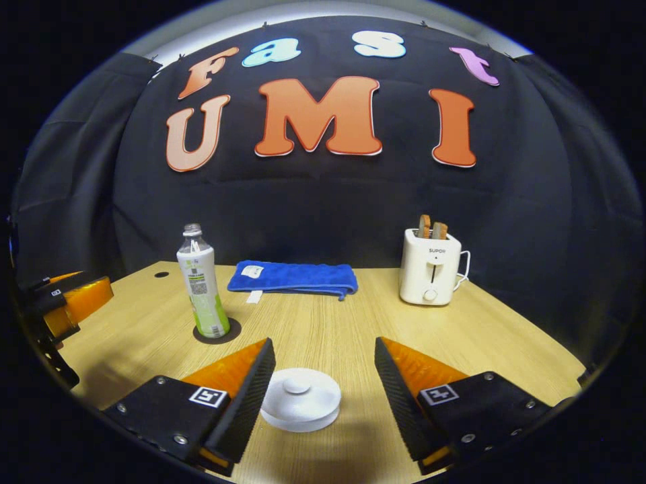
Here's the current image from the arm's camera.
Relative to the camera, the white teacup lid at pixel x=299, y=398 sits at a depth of 5.5 inches.
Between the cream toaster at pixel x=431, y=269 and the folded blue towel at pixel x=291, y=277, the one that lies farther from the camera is the folded blue towel.
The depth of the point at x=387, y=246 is 25.3 inches.
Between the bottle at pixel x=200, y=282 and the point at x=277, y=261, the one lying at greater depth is the point at x=277, y=261.
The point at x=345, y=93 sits 19.3 inches from the camera.
